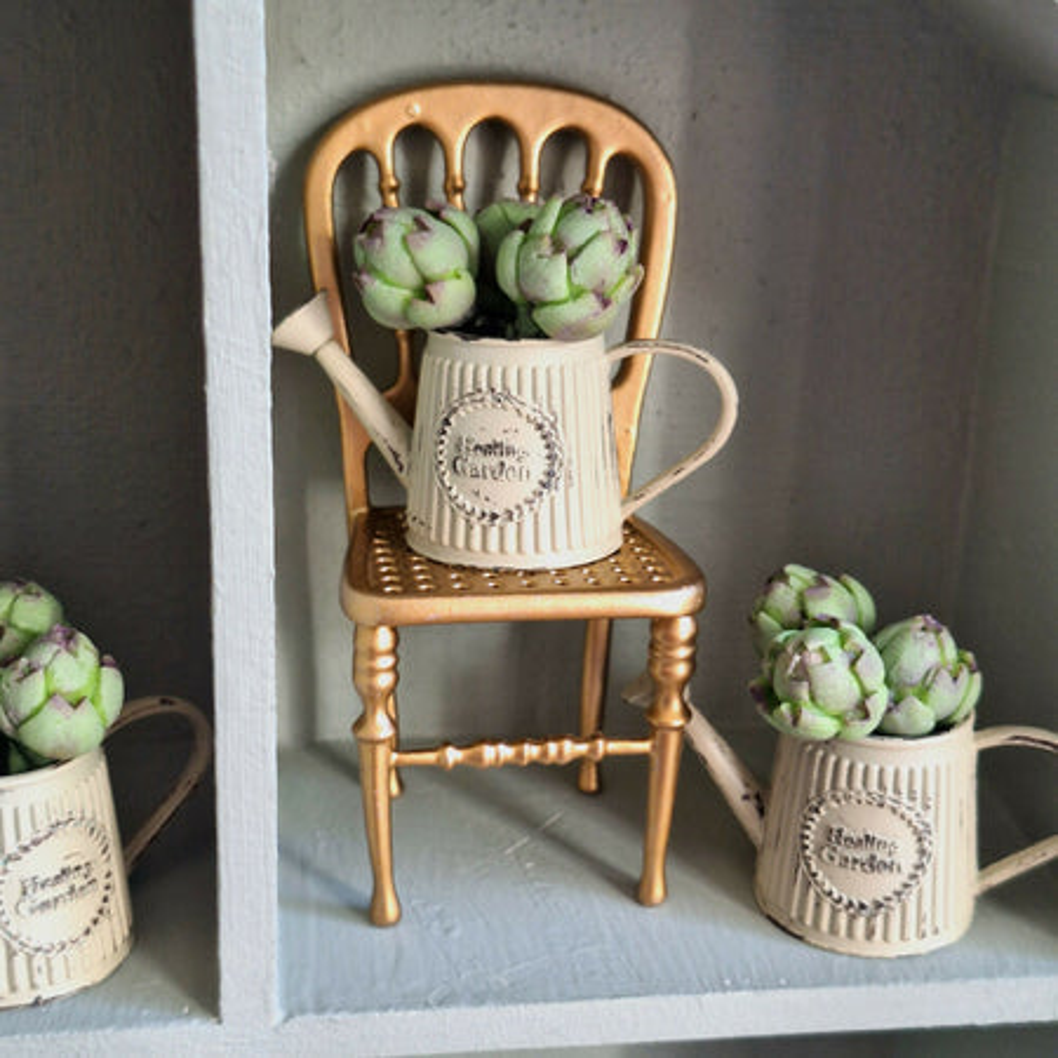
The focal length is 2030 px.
| the artichoke located at (570, 266) grasp width | 0.016 metres |
| distance camera to the artichoke located at (570, 266) | 0.202 metres |
| the chair seat actual length | 0.037 metres |
| the chair backrest physical width | 0.041 metres |
| measured depth of the chair backrest | 0.230 metres |
| camera range to the miniature chair located at (480, 591) | 0.209 metres |
| the ceramic watering can located at (509, 440) len | 0.045 metres |
